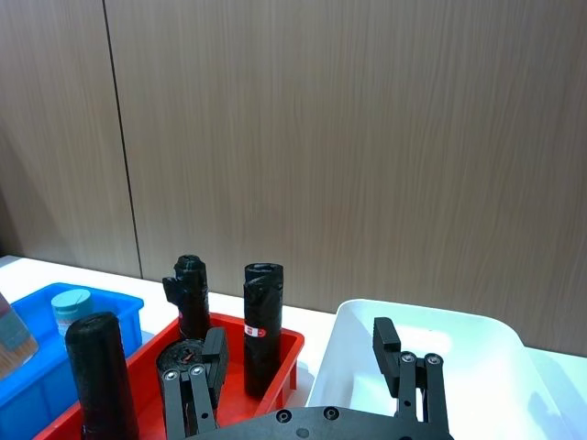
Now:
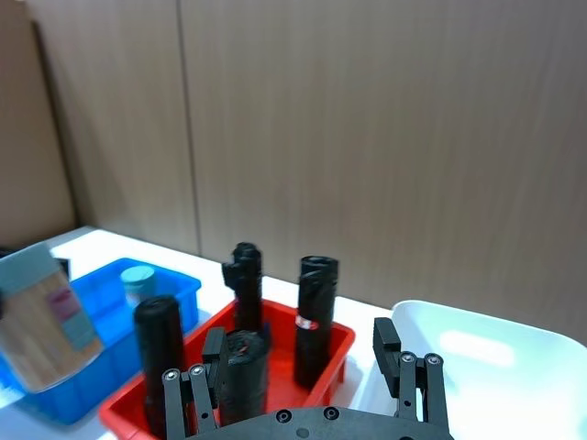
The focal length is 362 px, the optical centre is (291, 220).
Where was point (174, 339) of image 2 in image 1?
[114, 360]
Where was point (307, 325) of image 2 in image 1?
[255, 333]
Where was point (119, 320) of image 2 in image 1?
[51, 349]
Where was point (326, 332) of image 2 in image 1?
[275, 338]
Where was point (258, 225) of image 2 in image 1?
[201, 240]
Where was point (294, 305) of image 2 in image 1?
[241, 315]
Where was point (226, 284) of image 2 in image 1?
[168, 300]
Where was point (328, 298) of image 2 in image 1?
[275, 303]
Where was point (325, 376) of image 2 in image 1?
[275, 383]
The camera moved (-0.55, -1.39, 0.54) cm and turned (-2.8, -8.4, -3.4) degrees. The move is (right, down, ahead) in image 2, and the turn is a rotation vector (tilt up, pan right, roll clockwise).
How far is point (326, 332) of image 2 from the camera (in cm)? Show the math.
Same point in image 1: (275, 338)
Lens distortion: small
Corrected for the turn = (275, 338) rotated by (2.8, 8.4, 3.4) degrees = (322, 319)
Parallax in y = 319 - 332 = -13 px
Pixels from centre = 319 - 220 = 99 px
Depth = (focal length * move down - pixels from centre * move ahead) / parallax = (362 * (-1.39) - 99 * 0.54) / (-13) = (-503.18 - 53.46) / (-13) = -556.64 / (-13) = 42.8 cm
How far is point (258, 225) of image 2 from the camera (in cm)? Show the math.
Same point in image 1: (201, 240)
Lens distortion: small
Corrected for the turn = (201, 240) rotated by (2.8, 8.4, 3.4) degrees = (255, 218)
Parallax in y = 218 - 225 = -7 px, too small to triangulate
Estimated depth ≈ 68.9 cm
